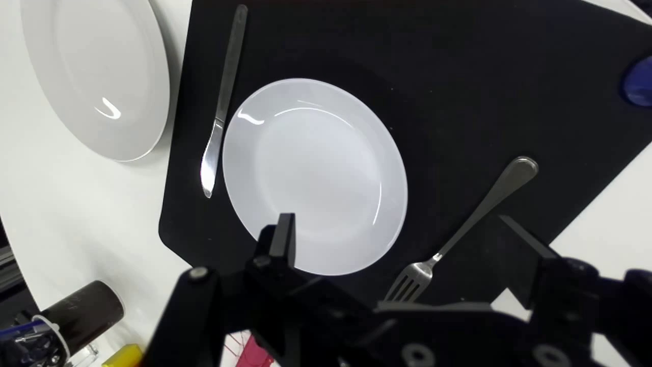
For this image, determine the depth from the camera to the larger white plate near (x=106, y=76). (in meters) 0.415
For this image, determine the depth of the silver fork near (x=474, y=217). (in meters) 0.280
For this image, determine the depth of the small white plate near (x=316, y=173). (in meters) 0.329
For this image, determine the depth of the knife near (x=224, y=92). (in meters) 0.349
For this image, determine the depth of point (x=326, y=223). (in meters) 0.343
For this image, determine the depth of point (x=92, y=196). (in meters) 0.539
